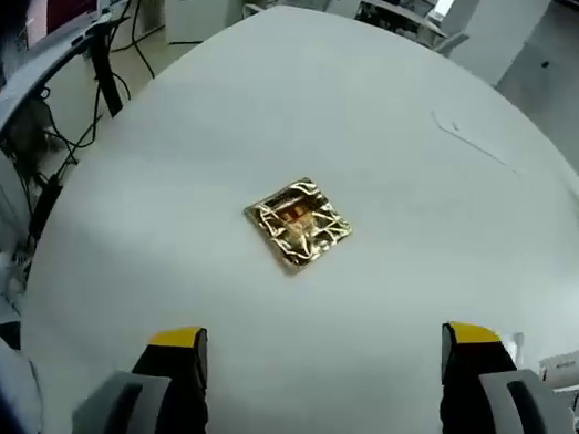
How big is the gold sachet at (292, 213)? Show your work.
Actual size ≈ 6.2 cm
Opposite edges: (275, 192), (323, 252)
Size in pixels = √((323 - 275)² + (252 - 192)²) = 77 px
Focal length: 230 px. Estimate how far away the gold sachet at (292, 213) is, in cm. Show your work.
Depth = focal length × actual size / size in pixels = 230 × 6.2 / 77 = 18.5 cm
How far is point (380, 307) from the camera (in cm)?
16.5
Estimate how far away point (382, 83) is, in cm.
33.6
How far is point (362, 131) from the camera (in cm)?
25.5
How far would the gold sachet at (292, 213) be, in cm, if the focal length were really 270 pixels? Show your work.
Depth = focal length × actual size / size in pixels = 270 × 6.2 / 77 = 21.7 cm
